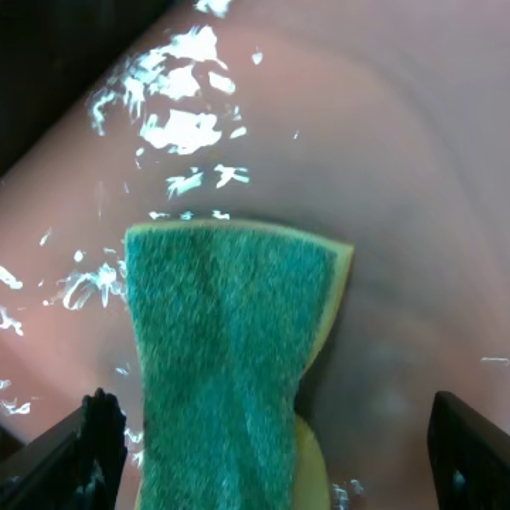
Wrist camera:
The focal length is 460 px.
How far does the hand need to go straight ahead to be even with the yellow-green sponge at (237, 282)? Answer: 32 millimeters
